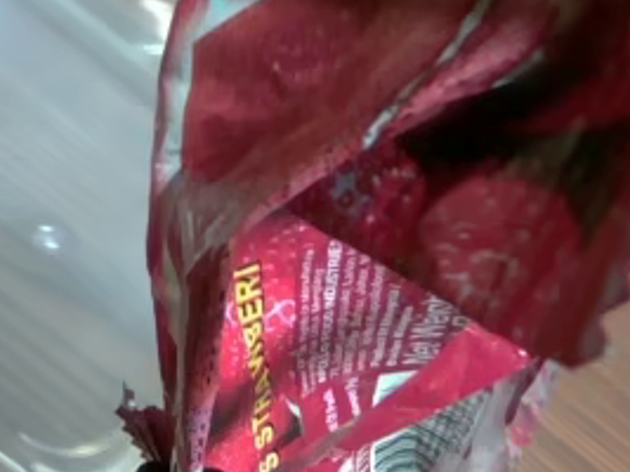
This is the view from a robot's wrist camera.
range to point (31, 204) (centimetres): 29.9
point (88, 161) compared to point (366, 197), nearer: point (366, 197)
point (31, 204) / point (76, 100) distance (centimetres): 5.2
point (258, 463) range from camera (centimetres): 9.2
foreground pick, point (581, 447) vs point (225, 74): point (225, 74)
real distance point (581, 447) to point (366, 197) (centimetres): 33.0
